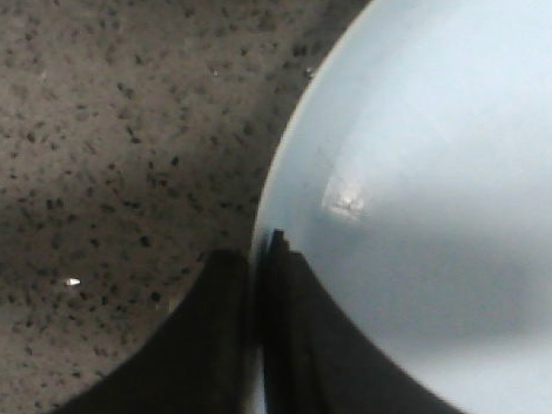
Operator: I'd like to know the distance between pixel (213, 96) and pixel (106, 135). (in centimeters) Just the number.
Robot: 2.6
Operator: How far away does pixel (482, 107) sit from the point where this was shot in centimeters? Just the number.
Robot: 13.4
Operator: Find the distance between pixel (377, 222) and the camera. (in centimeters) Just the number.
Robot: 13.7
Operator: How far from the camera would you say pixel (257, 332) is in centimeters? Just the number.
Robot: 11.9
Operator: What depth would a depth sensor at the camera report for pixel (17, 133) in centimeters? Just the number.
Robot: 13.0
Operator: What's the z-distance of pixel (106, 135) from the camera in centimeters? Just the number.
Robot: 13.1
